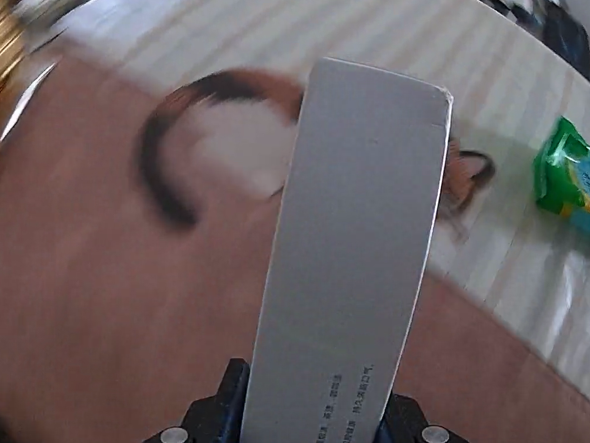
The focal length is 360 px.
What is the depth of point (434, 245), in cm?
27.2
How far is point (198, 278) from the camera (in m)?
0.262
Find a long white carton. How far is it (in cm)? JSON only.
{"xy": [366, 172], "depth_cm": 7.8}
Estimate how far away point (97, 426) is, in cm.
23.1
